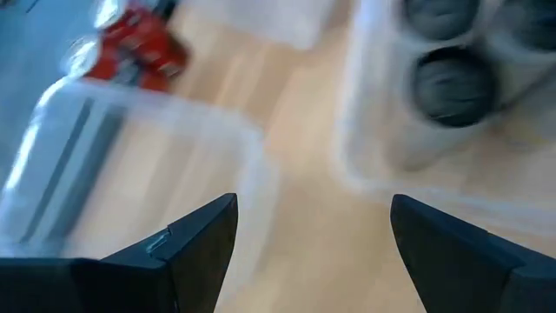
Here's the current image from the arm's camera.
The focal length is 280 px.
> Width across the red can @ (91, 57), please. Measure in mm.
Probably around 65 millimetres.
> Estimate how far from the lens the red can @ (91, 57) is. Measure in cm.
Maybe 32.1 centimetres.
